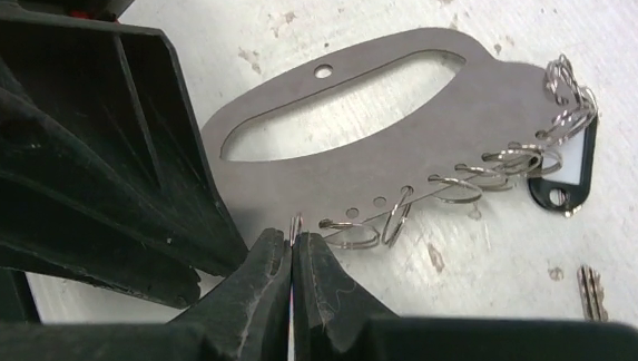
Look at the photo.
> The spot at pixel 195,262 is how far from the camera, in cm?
14.0 centimetres.
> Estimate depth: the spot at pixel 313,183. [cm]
19.3 centimetres.
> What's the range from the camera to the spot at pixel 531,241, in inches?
7.4 inches.
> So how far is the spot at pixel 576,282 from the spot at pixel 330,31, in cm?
14.1 centimetres.
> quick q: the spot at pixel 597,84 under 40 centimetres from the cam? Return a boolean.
True
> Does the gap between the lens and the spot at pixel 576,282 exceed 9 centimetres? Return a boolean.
True
